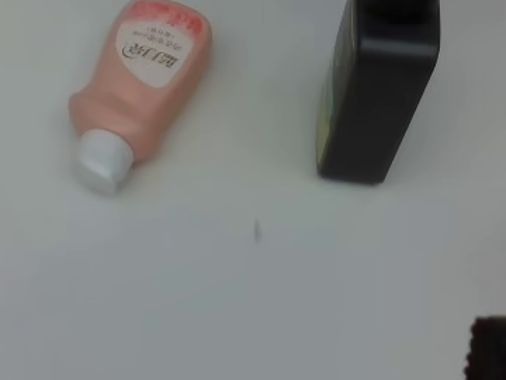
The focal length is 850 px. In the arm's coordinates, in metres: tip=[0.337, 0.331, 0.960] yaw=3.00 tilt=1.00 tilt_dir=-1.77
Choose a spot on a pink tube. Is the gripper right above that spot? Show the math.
Pink tube: pixel (141, 86)
Going straight down, the gripper lands: below the picture
Error right in the picture ≈ 0.004 m
Error up in the picture ≈ 0.220 m
Picture right, in the arm's axes = (cos(yaw), sin(yaw)) = (cos(3.00), sin(3.00)) = (-0.990, 0.141)
Picture up, in the arm's axes = (-sin(yaw), cos(yaw)) = (-0.141, -0.990)
Move = error right × picture right + error up × picture up = 0.004 × (-0.990, 0.141) + 0.220 × (-0.141, -0.990) = (-0.035, -0.217) m
New position = tip + move = (0.337, 0.331) + (-0.035, -0.217) = (0.302, 0.114) m
Length of the move = √((-0.035)² + (-0.217)²) = 0.220 m
Lined up (within 0.02 m)? 0.220 ≥ 0.02, so no
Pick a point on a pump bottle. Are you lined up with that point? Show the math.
Pump bottle: pixel (380, 75)
Going straight down, the gripper lands: below the picture
Error right in the picture ≈ 0.101 m
Error up in the picture ≈ 0.178 m
Picture right, in the arm's axes = (cos(yaw), sin(yaw)) = (cos(3.00), sin(3.00)) = (-0.990, 0.141)
Picture up, in the arm's axes = (-sin(yaw), cos(yaw)) = (-0.141, -0.990)
Move = error right × picture right + error up × picture up = 0.101 × (-0.990, 0.141) + 0.178 × (-0.141, -0.990) = (-0.125, -0.162) m
New position = tip + move = (0.337, 0.331) + (-0.125, -0.162) = (0.212, 0.169) m
Length of the move = √((-0.125)² + (-0.162)²) = 0.205 m
Lined up (within 0.02 m)? 0.205 ≥ 0.02, so no
